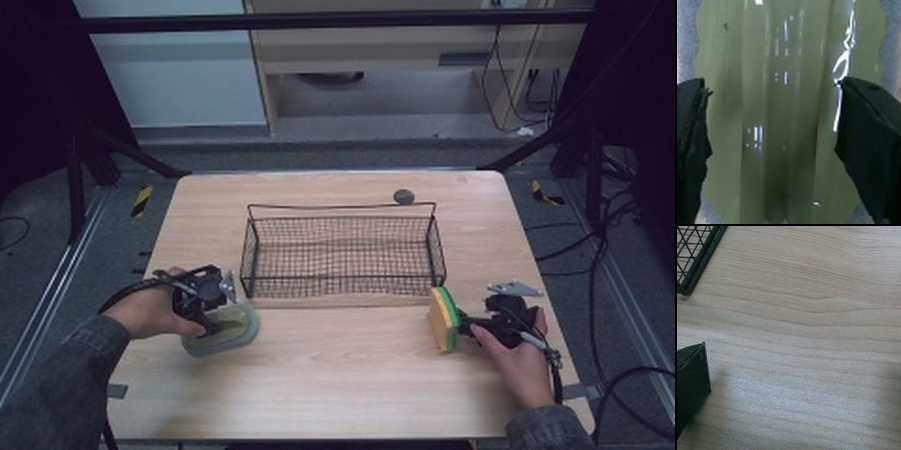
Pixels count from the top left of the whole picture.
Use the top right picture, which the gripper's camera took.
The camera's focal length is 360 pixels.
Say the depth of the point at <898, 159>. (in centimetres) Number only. 7.6
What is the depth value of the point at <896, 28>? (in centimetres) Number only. 13.7
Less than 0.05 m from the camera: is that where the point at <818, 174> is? no
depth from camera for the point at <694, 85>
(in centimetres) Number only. 9.4
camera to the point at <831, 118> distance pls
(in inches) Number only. 3.9
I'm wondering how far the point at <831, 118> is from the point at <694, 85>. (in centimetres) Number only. 3.8
